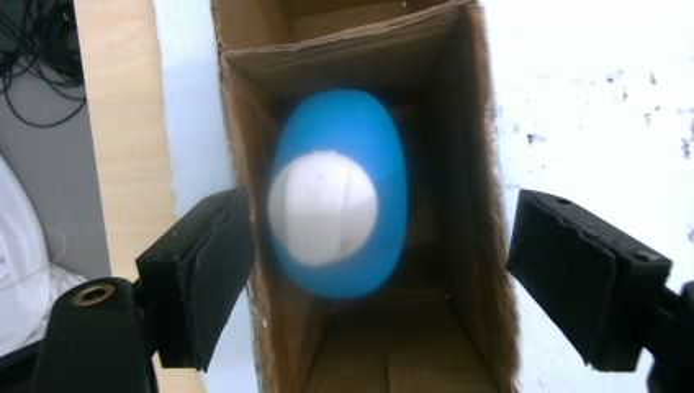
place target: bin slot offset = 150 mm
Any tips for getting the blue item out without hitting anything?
Come straight down with the fingers narrowed enough to clear the cardboard walls, then grip it gently by its sides.
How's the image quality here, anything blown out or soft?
It's a bit soft, and the white surface on the right is overexposed.
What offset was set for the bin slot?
150 mm
Is the point @ (459, 164) less than 0.39 meters away from where the picture was taken?
yes
Estimate depth: the point at (637, 108).
Around 0.275 meters.
Need depth of the point at (611, 35) from the camera.
0.277 meters from the camera.
How far does the camera sit from the point at (174, 356)?
Estimated at 0.070 meters.
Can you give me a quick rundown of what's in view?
Two black gripper fingers sit on either side of an open brown cardboard box with a rounded blue and white object inside. The box rests on a whitish, partly scuffed surface with a light wood strip to the left. Some dark cable and white material show at the left edge.
